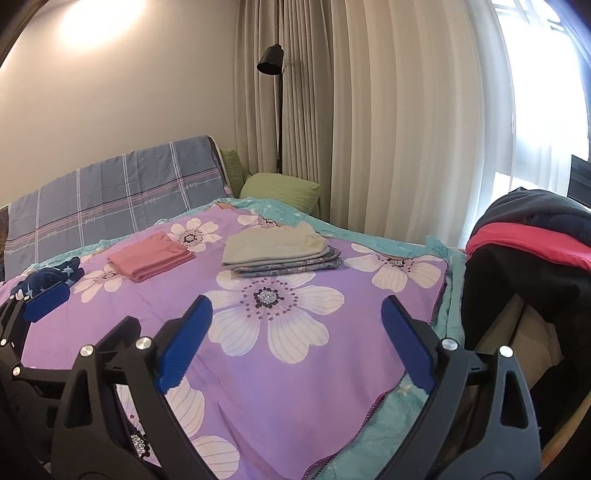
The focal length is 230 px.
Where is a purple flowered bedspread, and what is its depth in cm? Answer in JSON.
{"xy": [290, 369], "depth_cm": 25.4}
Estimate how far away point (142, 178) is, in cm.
103.2
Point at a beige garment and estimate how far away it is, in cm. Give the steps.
Location: (284, 242)
Endpoints: (224, 250), (323, 238)
Size in pixels = √((323 − 224)² + (250 − 238)²) = 100 px
Actual size ≈ 23.0 cm
Depth = focal length × actual size ÷ size in pixels = 230 × 23.0 ÷ 100 = 52.9 cm
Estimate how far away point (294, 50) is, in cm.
91.9
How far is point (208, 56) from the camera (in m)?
1.223
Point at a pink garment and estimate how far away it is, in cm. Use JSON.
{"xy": [154, 255], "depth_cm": 54.2}
